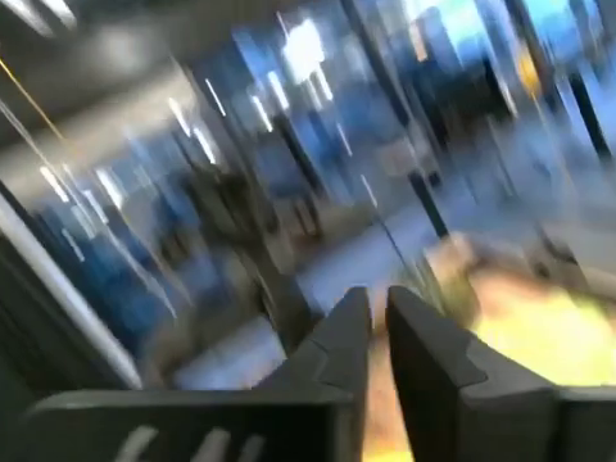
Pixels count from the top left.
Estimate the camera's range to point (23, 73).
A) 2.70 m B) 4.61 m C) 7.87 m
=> A
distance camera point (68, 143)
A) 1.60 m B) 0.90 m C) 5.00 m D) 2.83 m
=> D
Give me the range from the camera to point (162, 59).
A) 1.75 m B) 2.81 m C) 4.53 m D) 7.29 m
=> B
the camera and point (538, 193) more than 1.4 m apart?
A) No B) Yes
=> B
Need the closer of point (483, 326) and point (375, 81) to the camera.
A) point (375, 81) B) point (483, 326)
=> B
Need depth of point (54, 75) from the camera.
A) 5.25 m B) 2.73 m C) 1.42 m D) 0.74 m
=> B
